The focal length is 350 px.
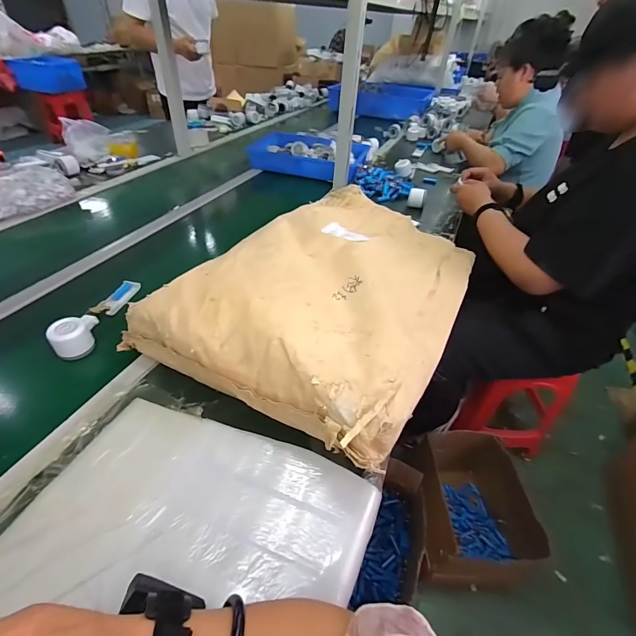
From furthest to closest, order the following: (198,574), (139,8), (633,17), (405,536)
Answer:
(139,8)
(405,536)
(633,17)
(198,574)

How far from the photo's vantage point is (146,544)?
0.39 m

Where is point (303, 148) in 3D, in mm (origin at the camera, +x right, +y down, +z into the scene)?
(-55, -631, 1297)

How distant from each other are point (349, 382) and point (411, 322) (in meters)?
0.24

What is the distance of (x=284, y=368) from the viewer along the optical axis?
0.45 metres

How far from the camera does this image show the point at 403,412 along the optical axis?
43.6 cm

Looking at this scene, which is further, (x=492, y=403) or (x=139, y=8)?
(x=139, y=8)

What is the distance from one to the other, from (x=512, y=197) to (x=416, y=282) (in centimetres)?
64.4

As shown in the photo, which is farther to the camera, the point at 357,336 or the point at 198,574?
the point at 357,336

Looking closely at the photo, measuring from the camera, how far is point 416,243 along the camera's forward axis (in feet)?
2.89

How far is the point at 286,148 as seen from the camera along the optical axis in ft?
4.35

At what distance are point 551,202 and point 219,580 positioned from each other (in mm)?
999

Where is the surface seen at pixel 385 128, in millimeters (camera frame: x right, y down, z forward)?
(340, -956, 1755)

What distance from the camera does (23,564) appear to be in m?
0.36

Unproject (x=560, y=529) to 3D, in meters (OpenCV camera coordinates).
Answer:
(0.811, 0.709, 1.156)

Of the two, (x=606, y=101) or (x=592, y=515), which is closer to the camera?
(x=606, y=101)

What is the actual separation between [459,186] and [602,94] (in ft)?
1.12

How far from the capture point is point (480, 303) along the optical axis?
3.181 ft

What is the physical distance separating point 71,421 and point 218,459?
223 mm

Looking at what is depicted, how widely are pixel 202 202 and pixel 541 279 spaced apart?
38.19 inches

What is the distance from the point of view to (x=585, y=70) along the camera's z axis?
0.78 metres

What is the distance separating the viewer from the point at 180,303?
52.8cm

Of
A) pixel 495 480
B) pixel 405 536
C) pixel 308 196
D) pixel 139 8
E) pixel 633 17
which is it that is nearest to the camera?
pixel 633 17
